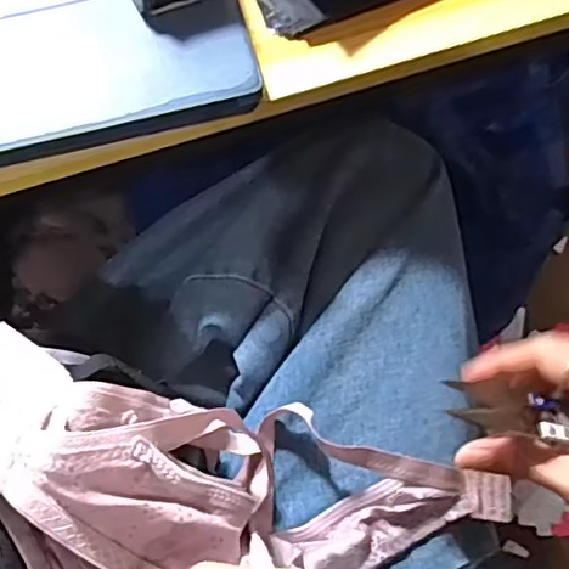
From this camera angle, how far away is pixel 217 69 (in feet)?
1.25

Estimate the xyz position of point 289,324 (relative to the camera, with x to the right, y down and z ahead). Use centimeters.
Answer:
(0.1, 2.7, 45.9)

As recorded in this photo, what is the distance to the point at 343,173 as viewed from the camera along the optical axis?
1.604 ft

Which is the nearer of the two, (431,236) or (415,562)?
(415,562)

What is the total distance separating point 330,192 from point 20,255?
686 millimetres

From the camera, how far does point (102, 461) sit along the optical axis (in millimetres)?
264

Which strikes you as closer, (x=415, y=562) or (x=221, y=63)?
(x=221, y=63)

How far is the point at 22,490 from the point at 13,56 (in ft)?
0.81

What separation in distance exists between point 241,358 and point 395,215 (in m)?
0.14

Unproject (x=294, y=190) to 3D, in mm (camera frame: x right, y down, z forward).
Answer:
(4, -62, 495)

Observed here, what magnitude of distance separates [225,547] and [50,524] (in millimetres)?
78

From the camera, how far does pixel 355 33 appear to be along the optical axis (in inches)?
16.14

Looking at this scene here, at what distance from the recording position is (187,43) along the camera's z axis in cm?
38.5

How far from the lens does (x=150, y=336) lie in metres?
0.51

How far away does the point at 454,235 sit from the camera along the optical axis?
1.696 feet

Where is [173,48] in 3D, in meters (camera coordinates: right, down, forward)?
(-0.061, -0.124, 0.383)

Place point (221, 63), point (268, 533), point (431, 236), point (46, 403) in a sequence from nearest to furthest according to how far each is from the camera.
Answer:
point (46, 403)
point (221, 63)
point (268, 533)
point (431, 236)

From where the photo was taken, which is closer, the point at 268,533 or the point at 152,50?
the point at 152,50

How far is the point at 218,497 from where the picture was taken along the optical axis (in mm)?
299

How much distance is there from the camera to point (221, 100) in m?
0.38

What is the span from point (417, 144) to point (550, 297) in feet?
2.38

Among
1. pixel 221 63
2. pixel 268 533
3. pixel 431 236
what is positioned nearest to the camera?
pixel 221 63

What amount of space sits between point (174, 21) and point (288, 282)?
173 mm
